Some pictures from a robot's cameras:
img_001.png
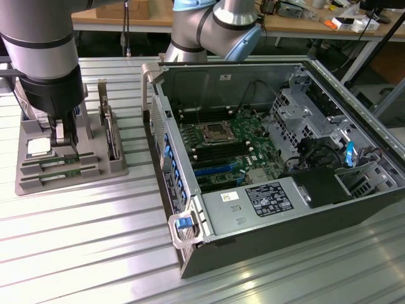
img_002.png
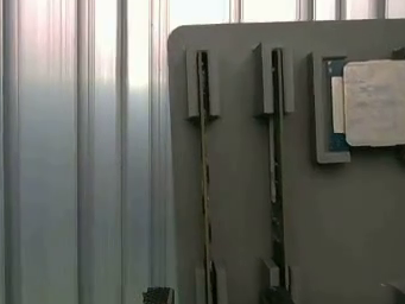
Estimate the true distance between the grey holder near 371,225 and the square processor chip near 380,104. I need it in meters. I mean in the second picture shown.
About 0.064 m apart.
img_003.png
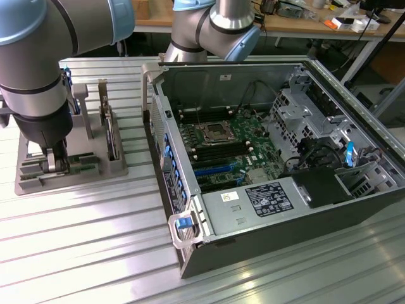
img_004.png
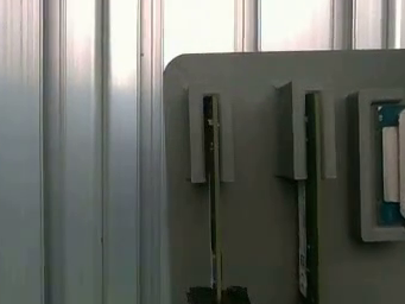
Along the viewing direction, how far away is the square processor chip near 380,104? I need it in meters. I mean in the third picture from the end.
0.237 m or so.
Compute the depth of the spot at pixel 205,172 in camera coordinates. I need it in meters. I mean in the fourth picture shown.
Close to 0.168 m.
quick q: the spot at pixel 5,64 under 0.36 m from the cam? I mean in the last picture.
Yes.
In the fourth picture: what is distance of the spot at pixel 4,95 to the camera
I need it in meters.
Around 0.189 m.
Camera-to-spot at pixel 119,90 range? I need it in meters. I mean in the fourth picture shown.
Looks like 0.192 m.
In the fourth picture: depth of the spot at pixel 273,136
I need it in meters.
Roughly 0.186 m.
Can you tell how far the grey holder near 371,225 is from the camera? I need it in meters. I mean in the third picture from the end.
0.250 m.
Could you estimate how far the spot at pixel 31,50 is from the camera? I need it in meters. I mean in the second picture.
The camera is 0.249 m from the spot at pixel 31,50.
